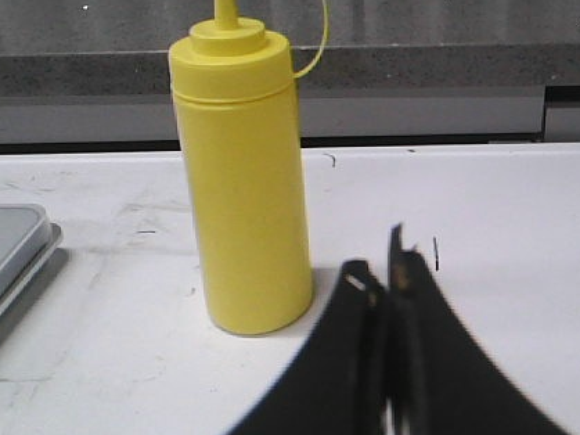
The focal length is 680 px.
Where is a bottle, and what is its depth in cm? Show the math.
Pixel: (233, 86)
Edge pixels: (185, 156), (299, 145)
Size in pixels = √((299 - 185)² + (156 - 145)²) = 115 px
Physical size ≈ 5.9 cm
Distance from the camera = focal length × physical size / size in pixels = 680 × 5.9 / 115 = 34.9 cm
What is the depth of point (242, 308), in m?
0.378
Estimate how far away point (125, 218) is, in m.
0.511
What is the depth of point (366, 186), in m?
0.542
